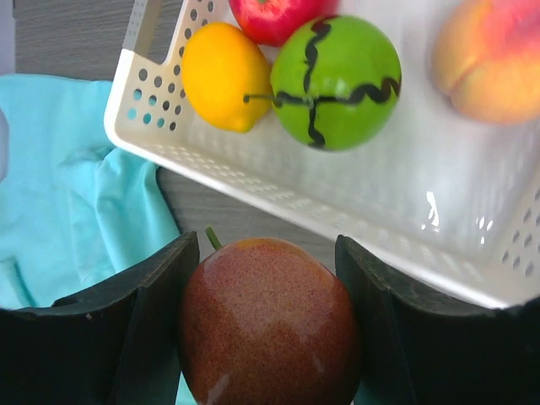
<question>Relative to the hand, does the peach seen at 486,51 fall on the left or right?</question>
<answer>right</answer>
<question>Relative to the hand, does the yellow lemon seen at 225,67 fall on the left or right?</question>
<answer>left</answer>
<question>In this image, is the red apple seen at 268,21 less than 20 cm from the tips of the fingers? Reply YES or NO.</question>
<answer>YES</answer>
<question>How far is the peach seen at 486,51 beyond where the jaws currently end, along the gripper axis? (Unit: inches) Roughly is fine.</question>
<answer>4</answer>
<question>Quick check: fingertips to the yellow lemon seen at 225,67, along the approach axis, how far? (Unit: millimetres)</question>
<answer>133</answer>
